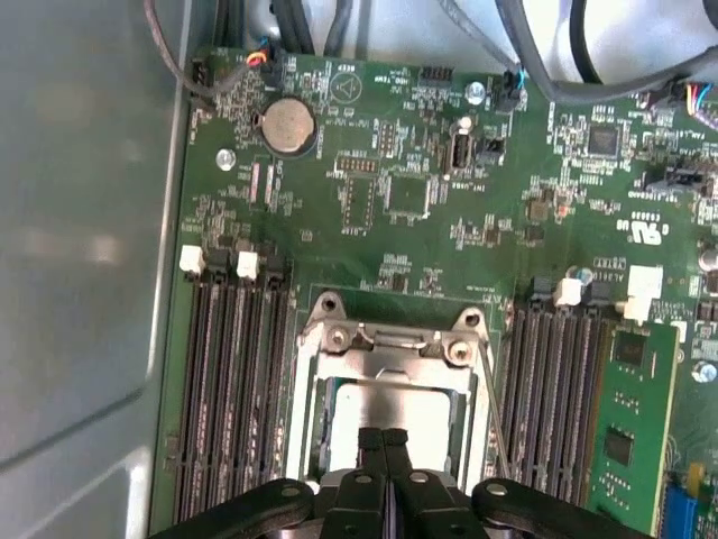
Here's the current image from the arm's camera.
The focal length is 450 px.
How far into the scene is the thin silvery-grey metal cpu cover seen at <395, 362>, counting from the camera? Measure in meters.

approximately 0.167 m

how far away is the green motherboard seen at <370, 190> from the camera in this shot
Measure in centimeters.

approximately 17.4 cm

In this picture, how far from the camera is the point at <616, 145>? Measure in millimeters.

approximately 172 mm

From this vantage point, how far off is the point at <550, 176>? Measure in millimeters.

approximately 173 mm

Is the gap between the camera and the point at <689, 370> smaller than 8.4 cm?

no

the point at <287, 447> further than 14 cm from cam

yes

